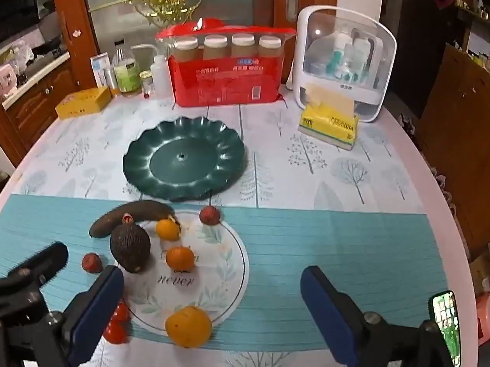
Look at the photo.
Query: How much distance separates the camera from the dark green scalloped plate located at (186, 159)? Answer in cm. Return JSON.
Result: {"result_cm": 48.7}
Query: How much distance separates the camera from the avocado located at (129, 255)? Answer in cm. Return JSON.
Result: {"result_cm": 30.1}
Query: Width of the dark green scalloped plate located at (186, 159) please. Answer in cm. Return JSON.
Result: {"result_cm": 24.0}
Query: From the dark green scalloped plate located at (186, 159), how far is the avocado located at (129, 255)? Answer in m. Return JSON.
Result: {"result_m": 0.252}
